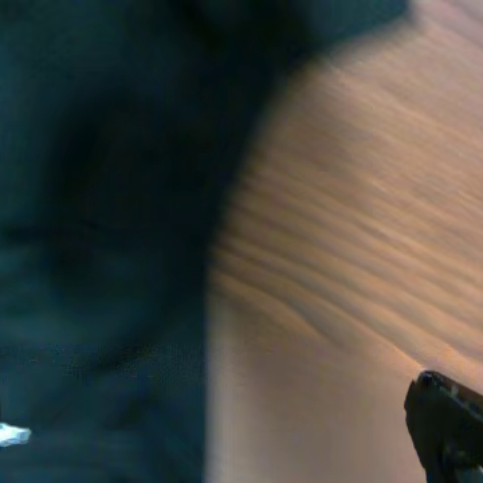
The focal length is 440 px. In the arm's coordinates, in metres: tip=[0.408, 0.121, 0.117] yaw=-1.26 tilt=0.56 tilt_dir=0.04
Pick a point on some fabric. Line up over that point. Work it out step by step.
Fabric: pixel (8, 148)
Where the gripper would land: (161, 329)
Offset right in the picture ≈ -0.077 m
Offset up in the picture ≈ 0.089 m
Picture right, in the arm's axes = (cos(yaw), sin(yaw)) = (cos(-1.26), sin(-1.26)) = (0.306, -0.952)
Picture up, in the arm's axes = (-sin(yaw), cos(yaw)) = (0.952, 0.306)
Move = offset right × picture right + offset up × picture up = -0.077 × (0.306, -0.952) + 0.089 × (0.952, 0.306) = (0.061, 0.101) m
New position = tip + move = (0.408, 0.121) + (0.061, 0.101) = (0.469, 0.222) m
Distance to move = √(0.061² + 0.101²) = 0.118 m
Lined up already (within 0.02 m)? 0.118 ≥ 0.02, so no
